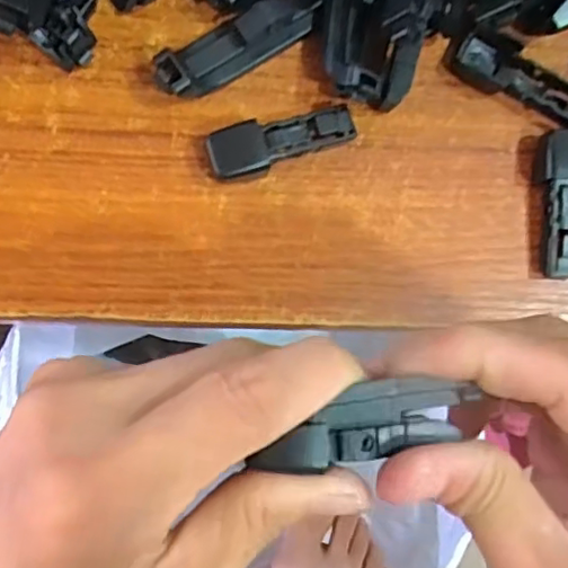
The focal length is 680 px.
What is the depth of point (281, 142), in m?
0.228
